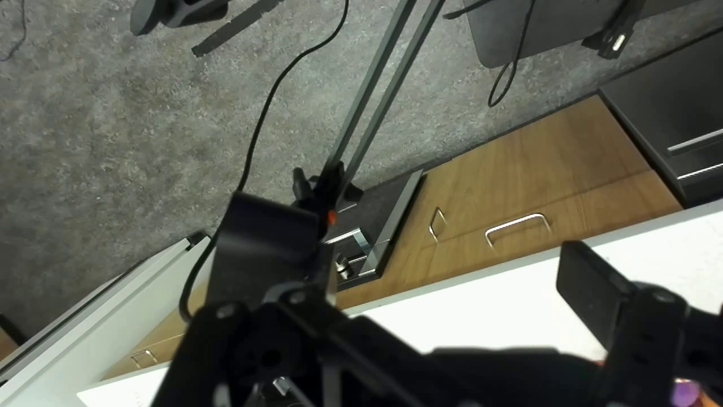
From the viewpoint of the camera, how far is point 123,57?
5.919ft

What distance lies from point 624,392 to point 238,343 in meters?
0.08

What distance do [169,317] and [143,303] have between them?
114mm

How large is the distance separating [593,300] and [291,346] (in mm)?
96

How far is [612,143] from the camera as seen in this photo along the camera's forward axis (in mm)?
859

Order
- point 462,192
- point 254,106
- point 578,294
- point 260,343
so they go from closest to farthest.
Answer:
point 260,343
point 578,294
point 462,192
point 254,106

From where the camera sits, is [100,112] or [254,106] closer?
[254,106]

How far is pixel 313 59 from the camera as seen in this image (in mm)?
1524

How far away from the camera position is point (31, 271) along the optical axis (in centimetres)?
292.4

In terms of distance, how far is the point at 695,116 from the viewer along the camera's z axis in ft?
2.31

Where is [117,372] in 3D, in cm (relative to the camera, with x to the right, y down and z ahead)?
(-82.4, 56.1, 138.8)

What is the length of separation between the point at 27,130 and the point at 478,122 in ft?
7.69

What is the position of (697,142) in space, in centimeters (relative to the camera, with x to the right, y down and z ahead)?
(50.5, -9.4, 62.8)

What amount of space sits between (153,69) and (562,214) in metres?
1.75

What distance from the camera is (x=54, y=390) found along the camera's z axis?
1332mm

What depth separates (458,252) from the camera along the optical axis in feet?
2.67

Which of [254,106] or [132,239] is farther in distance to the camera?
[132,239]

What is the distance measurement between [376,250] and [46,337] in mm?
1322

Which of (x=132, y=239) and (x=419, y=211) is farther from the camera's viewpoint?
(x=132, y=239)

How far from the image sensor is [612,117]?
3.201ft

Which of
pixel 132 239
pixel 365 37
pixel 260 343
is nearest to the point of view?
pixel 260 343

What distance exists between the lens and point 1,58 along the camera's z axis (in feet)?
6.70

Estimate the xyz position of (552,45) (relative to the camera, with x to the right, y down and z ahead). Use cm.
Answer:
(24.1, -20.3, 52.8)
